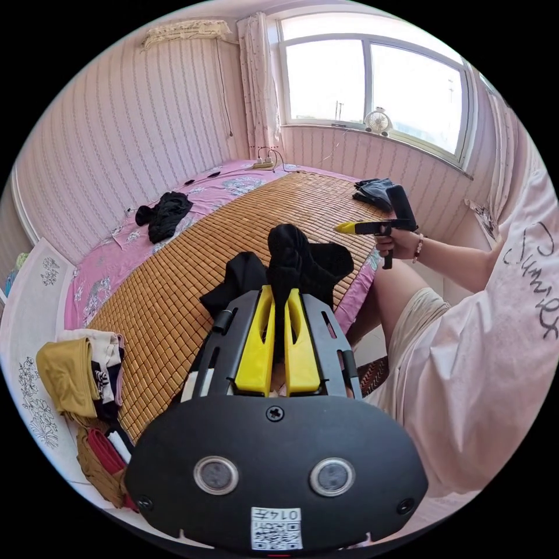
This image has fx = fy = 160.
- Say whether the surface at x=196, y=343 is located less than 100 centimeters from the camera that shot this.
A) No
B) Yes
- B
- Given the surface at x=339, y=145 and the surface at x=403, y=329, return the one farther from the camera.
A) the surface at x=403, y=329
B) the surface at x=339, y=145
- B
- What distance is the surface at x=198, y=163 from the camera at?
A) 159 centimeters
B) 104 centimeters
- A
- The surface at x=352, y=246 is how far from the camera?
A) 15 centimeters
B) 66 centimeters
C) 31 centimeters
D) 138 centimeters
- B
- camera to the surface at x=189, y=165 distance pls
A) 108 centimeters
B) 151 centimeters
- B
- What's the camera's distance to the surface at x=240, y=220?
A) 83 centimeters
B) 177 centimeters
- A
